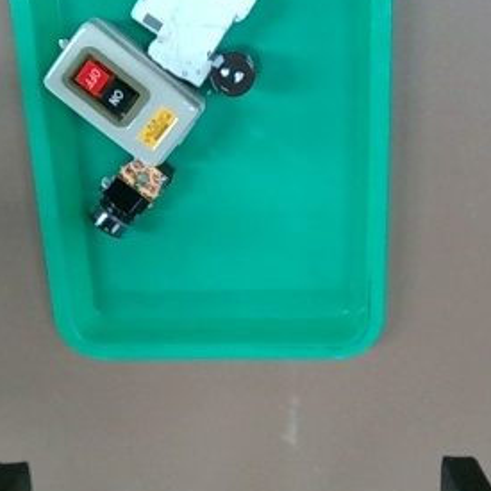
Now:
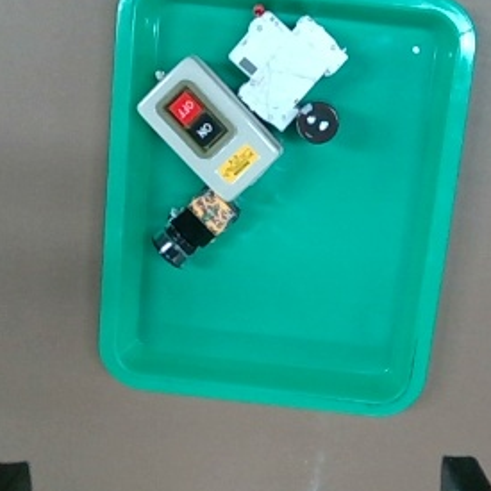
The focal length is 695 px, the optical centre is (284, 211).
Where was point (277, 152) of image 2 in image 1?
[197, 110]
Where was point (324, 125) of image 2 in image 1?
[239, 77]
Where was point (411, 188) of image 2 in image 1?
[347, 126]
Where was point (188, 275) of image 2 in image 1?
[132, 241]
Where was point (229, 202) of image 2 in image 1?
[158, 166]
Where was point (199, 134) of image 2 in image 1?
[111, 103]
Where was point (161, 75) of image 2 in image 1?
[64, 44]
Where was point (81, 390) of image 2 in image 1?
[49, 363]
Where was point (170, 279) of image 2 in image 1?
[115, 247]
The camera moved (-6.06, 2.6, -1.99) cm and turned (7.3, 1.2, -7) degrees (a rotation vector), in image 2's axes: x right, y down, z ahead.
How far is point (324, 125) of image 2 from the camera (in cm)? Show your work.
Same point in image 1: (239, 77)
Lens distortion: small
Corrected for the turn = (239, 77) rotated by (-7.3, -1.2, 7) degrees = (236, 162)
Parallax in x = 236 - 324 = -88 px
Pixels from centre = 236 - 284 = -48 px
Depth = (focal length * move right - pixels from centre * move ahead) / parallax = (695 * (-6.06) - (-48) * (-1.99)) / (-88) = (-4211.7 - 95.52) / (-88) = -4307.22 / (-88) = 48.9 cm
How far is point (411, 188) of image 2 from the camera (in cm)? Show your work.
Same point in image 1: (347, 126)
Lens distortion: small
Corrected for the turn = (347, 126) rotated by (-7.3, -1.2, 7) degrees = (336, 222)
Parallax in x = 336 - 411 = -75 px
Pixels from centre = 336 - 284 = 52 px
Depth = (focal length * move right - pixels from centre * move ahead) / parallax = (695 * (-6.06) - 52 * (-1.99)) / (-75) = (-4211.7 - (-103.48)) / (-75) = -4108.22 / (-75) = 54.8 cm
